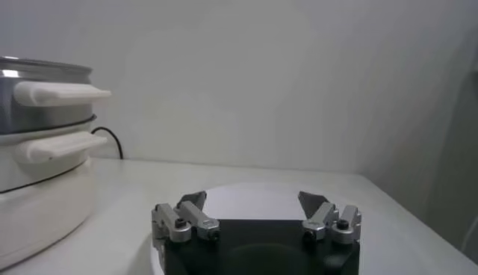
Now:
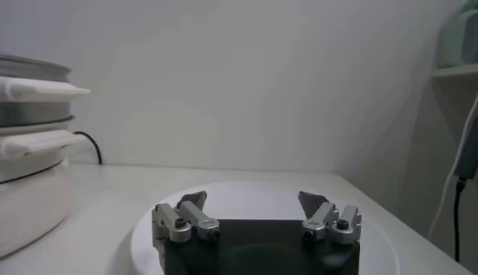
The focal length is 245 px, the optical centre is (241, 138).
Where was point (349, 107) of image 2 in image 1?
[376, 104]
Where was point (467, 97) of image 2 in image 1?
out of view
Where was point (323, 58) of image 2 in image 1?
[350, 53]
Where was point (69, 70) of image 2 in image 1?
[90, 70]
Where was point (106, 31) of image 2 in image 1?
[126, 25]
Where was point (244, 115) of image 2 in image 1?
[264, 112]
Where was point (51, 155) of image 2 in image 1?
[74, 157]
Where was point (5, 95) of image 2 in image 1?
[30, 100]
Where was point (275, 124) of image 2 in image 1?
[296, 121]
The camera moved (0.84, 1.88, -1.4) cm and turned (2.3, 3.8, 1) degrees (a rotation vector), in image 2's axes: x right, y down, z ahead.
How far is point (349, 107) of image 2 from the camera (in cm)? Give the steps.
In image 1: (376, 104)
Lens distortion: small
Without the rotation = (376, 104) rotated by (-2.3, -3.8, -1) degrees = (354, 113)
Parallax in y = 113 - 107 = 6 px, too small to triangulate
Depth by eye: about 65.5 cm
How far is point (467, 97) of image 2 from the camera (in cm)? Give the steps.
In image 1: out of view, so can't triangulate
Depth by eye: about 66.9 cm
